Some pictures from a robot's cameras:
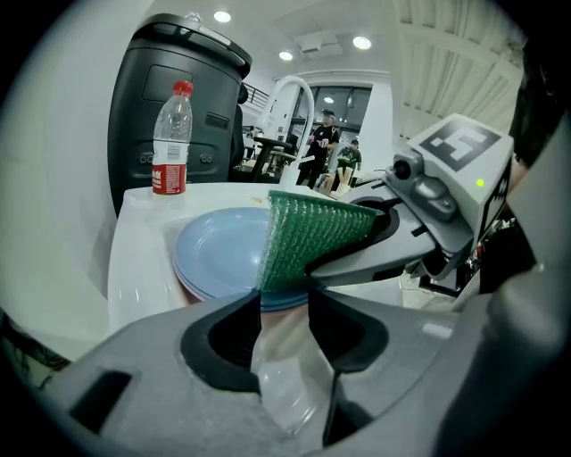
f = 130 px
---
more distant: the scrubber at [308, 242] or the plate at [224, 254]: the plate
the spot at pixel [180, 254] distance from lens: 14 cm
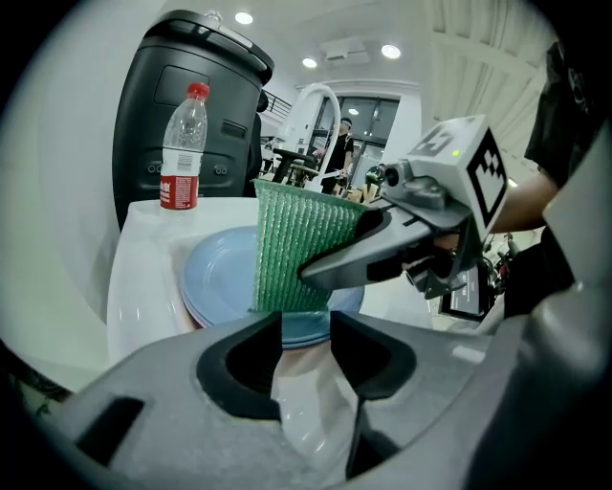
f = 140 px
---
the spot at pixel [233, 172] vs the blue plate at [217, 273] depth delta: 36 cm
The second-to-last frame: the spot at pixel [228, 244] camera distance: 22 cm
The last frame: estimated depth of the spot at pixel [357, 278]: 11 cm
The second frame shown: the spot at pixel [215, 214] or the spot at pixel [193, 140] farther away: the spot at pixel [215, 214]
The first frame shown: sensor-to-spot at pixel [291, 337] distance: 12 cm
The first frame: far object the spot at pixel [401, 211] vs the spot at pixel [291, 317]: the spot at pixel [291, 317]
